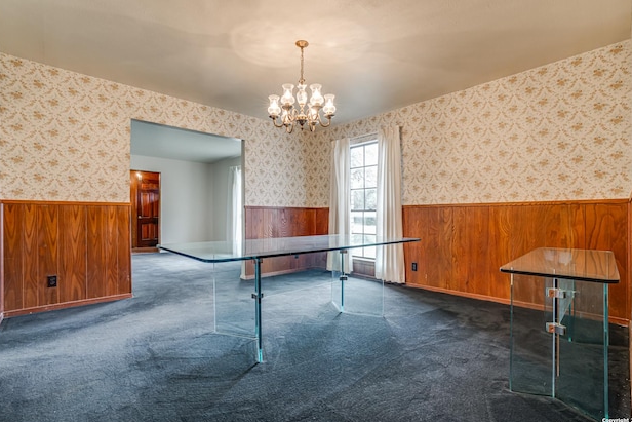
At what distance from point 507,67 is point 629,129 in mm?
1163

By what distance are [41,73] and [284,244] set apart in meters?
2.97

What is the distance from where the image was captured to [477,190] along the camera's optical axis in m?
3.74

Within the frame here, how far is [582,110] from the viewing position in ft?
9.88

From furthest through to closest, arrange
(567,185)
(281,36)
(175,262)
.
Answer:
(175,262) → (567,185) → (281,36)

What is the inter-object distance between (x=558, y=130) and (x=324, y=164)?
10.4 ft

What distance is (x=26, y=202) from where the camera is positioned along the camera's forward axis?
3.12m

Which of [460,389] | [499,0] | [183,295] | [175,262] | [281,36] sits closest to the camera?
[460,389]

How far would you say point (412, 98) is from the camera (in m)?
4.08

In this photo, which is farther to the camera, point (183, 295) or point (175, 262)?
point (175, 262)

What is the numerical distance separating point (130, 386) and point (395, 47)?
10.2 feet

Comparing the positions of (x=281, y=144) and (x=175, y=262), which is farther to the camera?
(x=175, y=262)

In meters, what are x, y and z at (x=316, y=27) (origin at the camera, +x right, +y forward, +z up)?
(0.00, 2.51, 1.41)

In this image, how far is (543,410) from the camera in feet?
5.25

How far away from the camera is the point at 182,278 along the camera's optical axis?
16.3 ft

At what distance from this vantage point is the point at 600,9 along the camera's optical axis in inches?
91.0

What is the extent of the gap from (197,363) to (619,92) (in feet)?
13.1

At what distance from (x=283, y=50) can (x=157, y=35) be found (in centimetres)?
101

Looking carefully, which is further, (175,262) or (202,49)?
(175,262)

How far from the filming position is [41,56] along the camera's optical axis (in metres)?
3.04

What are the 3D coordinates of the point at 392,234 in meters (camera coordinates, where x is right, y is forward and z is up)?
(1.04, 4.42, -0.32)

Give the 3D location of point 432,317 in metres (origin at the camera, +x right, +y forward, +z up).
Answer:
(1.07, 3.01, -0.99)

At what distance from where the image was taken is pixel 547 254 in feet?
7.44
